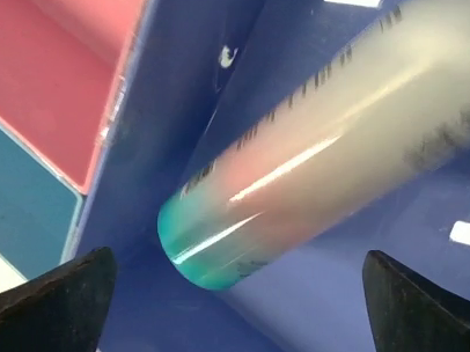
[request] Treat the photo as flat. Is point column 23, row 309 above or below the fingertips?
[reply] below
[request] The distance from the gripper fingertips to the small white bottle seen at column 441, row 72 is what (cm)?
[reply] 8.2 cm
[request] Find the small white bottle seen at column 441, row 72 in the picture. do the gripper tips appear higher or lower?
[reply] lower
